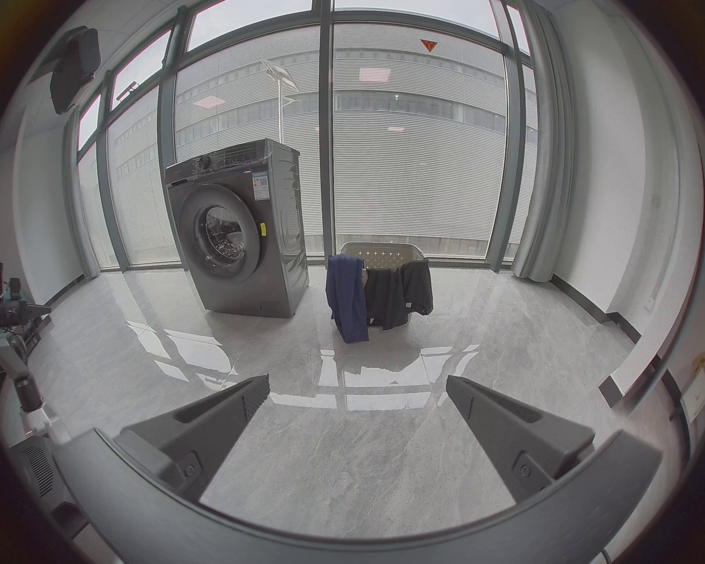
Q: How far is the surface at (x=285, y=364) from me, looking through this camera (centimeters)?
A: 72.0 centimeters
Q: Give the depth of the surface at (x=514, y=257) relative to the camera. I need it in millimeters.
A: 1389 millimeters
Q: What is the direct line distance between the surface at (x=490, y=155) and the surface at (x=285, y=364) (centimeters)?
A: 201.3 centimeters
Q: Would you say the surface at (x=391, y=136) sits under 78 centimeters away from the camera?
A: No
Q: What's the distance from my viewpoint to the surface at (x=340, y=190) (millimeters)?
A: 1380 millimeters
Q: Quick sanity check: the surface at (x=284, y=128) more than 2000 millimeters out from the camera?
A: No
